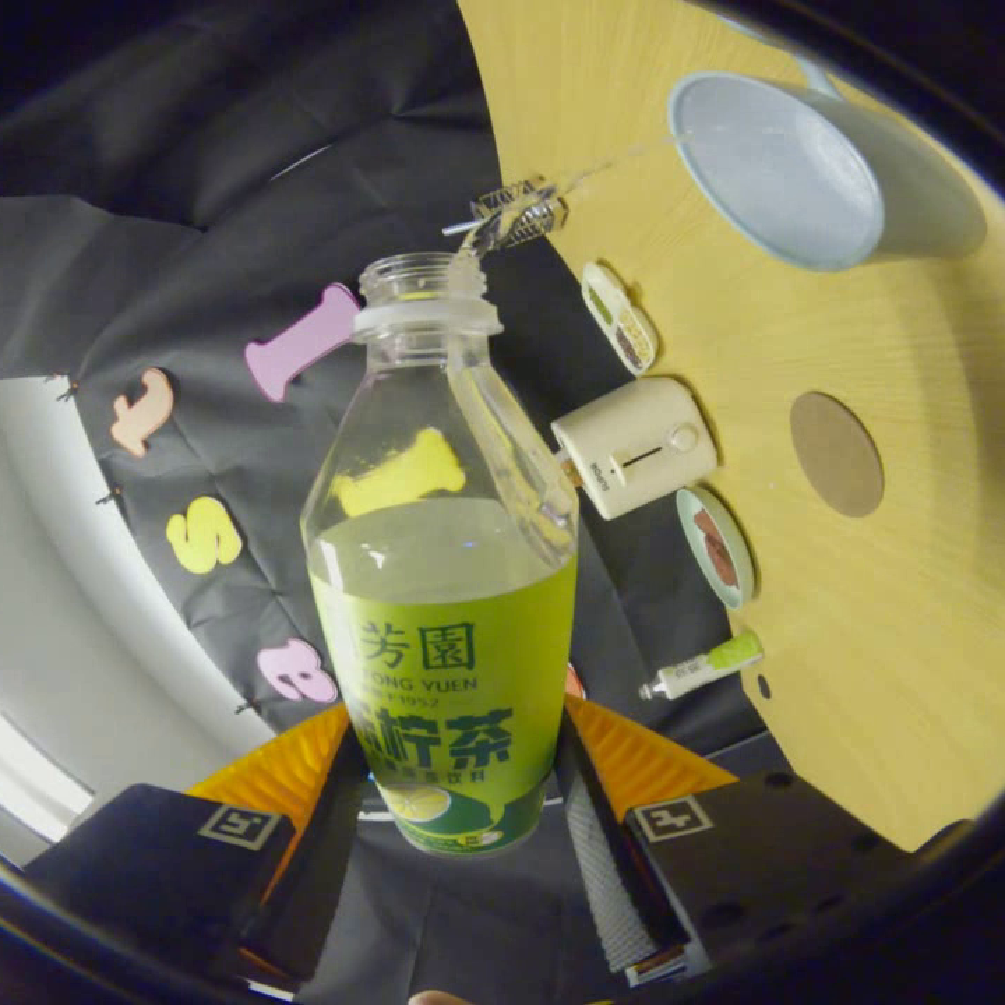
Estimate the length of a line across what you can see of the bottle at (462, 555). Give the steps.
Actual size: about 5.3 cm
Opposite edges: (307, 555), (574, 555)
Apparent size = 574 - 307 = 267 px
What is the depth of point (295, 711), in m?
1.152
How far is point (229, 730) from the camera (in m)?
1.280
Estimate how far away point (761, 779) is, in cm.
5.9
